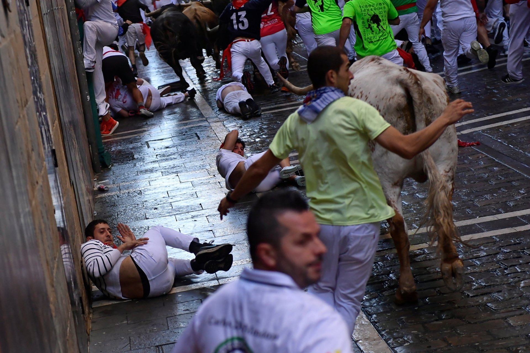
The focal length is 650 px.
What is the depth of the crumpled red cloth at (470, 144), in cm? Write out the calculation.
Edges: (457, 141), (480, 144)
Actual span: about 30.9 cm
Apparent span = sqrt((480 - 457)^2 + (144 - 141)^2) = 23 px
Depth = focal length * actual span / apparent span = 650 * 30.9 / 23 = 873.3 cm
